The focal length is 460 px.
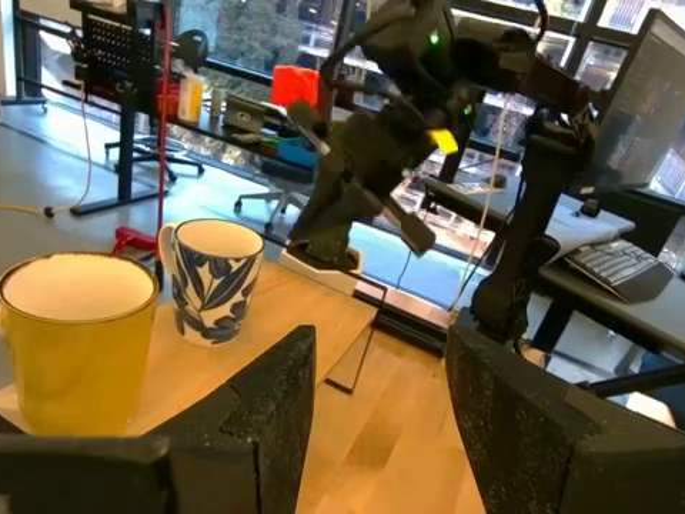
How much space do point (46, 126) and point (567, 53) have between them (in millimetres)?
4133

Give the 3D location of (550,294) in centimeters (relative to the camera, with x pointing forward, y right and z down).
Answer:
(115.1, 51.6, 9.4)

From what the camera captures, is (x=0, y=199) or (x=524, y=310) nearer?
(x=524, y=310)

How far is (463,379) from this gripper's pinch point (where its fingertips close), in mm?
23

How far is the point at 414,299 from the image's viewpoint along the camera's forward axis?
3.121 ft

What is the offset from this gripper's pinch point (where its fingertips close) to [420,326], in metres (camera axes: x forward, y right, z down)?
(0.759, 0.137, 0.110)

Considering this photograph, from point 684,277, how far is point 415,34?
143.5 centimetres

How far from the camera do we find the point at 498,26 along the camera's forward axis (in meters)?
0.418

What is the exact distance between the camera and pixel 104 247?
8.132 feet

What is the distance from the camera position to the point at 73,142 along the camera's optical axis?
3.716 meters

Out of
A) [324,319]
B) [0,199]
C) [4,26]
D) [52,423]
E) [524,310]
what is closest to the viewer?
[52,423]

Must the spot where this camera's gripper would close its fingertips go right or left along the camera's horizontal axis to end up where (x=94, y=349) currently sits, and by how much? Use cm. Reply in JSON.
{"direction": "left", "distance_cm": 17.0}

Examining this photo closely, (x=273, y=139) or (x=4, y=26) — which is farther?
(x=4, y=26)

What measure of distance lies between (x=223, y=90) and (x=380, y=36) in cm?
218.7

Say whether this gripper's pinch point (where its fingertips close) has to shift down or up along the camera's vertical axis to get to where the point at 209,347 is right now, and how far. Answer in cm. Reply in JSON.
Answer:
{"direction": "down", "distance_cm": 7.2}

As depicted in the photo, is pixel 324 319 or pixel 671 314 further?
pixel 671 314

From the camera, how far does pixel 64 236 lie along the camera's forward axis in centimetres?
244.8

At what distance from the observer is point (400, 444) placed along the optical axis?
0.613 m

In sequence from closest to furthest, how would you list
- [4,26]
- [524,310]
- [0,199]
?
[524,310] → [0,199] → [4,26]

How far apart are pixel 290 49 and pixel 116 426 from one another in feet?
11.962

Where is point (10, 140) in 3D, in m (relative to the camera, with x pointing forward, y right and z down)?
(3.404, -2.488, -0.872)

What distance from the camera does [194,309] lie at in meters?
0.445

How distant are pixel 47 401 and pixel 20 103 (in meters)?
4.795

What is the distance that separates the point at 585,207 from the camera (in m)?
1.484

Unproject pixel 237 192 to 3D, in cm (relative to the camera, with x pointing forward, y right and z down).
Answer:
(370.6, -84.4, -52.0)

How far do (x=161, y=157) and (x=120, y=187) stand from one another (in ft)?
2.538

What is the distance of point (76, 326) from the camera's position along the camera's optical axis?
282 mm
